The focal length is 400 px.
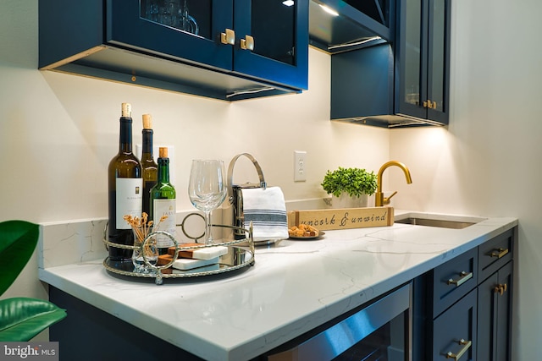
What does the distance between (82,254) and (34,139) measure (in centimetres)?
31

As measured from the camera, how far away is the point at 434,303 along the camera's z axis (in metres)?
1.16

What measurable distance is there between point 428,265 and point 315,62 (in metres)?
1.09

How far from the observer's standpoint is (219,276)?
0.91 m

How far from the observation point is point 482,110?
80.4 inches

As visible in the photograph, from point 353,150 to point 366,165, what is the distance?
0.15 metres

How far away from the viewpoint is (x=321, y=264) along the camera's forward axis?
105 cm

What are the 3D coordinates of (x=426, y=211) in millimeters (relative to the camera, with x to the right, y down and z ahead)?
(868, 175, 2246)

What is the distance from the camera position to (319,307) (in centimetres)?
72

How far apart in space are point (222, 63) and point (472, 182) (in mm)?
1634

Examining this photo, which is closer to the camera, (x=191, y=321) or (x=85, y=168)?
(x=191, y=321)

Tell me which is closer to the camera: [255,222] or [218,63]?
[218,63]

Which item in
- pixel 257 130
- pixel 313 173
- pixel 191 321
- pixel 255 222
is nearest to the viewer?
pixel 191 321

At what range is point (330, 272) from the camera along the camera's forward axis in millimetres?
960

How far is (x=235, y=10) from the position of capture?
3.29 feet

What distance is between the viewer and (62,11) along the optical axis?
897 mm

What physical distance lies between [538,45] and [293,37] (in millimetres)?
1381

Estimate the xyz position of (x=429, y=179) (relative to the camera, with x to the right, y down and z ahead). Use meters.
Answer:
(0.88, 0.00, 2.23)

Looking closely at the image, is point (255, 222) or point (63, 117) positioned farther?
point (255, 222)

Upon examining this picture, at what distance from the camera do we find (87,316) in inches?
36.7

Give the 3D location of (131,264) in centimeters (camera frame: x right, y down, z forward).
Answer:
(-33, 20, 95)

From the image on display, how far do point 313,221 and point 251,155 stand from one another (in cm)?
34

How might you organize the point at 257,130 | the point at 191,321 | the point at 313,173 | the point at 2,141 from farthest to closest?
the point at 313,173 > the point at 257,130 > the point at 2,141 > the point at 191,321
